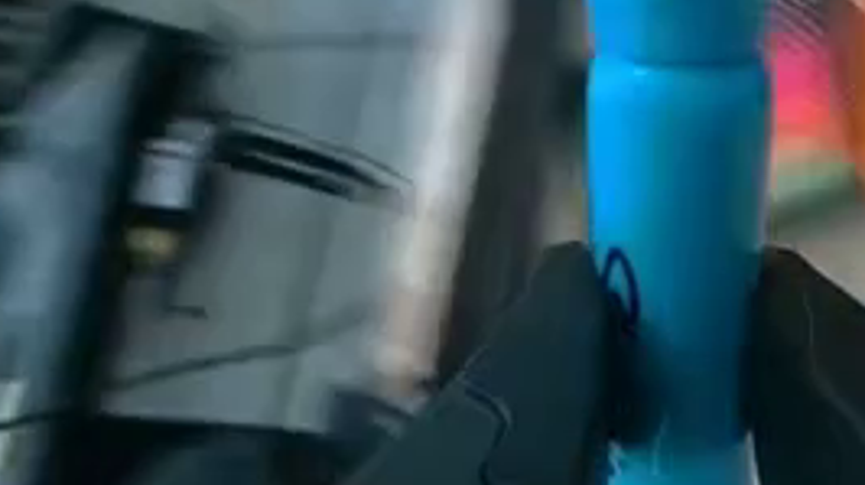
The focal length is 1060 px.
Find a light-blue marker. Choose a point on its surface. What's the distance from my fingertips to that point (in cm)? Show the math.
Where the fingertips would meet: pixel (674, 282), depth: about 10.9 cm
Light-blue marker: pixel (687, 99), depth: about 8.5 cm
Ahead = object depth - fingertip depth = 8.5 - 10.9 = -2.4 cm
Right of the fingertips: about -0.1 cm
Down from the fingertips: about -1.9 cm
Distance = sqrt(ahead^2 + right^2 + down^2) = sqrt((-2.4)^2 + (-0.1)^2 + (-1.9)^2) = 3.1 cm
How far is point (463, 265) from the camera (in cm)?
63.6
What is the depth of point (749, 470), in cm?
9.9
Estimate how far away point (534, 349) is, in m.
0.081
